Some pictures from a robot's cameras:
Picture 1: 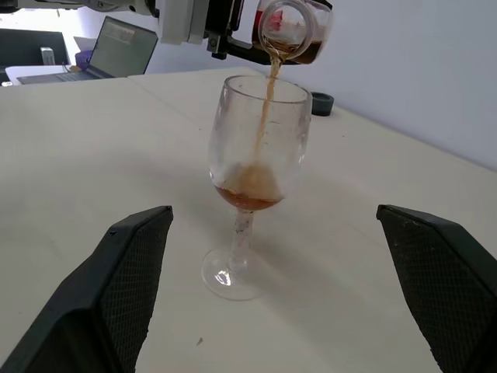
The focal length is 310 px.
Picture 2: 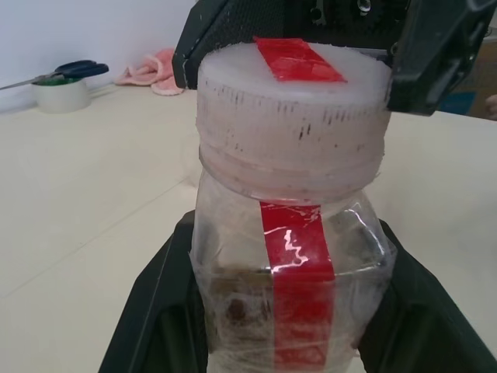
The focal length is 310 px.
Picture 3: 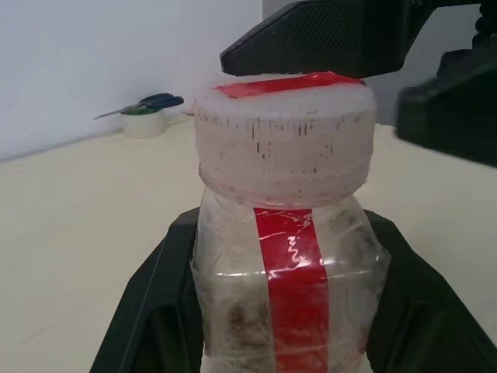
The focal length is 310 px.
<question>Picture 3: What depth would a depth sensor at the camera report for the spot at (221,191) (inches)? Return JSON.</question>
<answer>{"answer_in": 2.5}</answer>
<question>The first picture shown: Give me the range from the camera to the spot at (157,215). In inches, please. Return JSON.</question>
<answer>{"answer_in": 3.6}</answer>
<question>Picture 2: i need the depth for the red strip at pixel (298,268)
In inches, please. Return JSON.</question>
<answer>{"answer_in": 2.2}</answer>
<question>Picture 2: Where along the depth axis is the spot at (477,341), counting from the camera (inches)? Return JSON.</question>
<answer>{"answer_in": 2.2}</answer>
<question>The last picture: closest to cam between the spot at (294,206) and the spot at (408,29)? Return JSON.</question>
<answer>{"answer": "spot at (294,206)"}</answer>
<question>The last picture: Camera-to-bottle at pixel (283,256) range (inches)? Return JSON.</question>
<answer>{"answer_in": 2.3}</answer>
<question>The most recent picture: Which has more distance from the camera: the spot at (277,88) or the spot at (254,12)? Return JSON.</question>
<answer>{"answer": "spot at (254,12)"}</answer>
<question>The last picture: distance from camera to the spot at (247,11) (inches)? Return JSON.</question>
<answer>{"answer_in": 30.2}</answer>
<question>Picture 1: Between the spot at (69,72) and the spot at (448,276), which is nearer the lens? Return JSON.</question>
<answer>{"answer": "spot at (448,276)"}</answer>
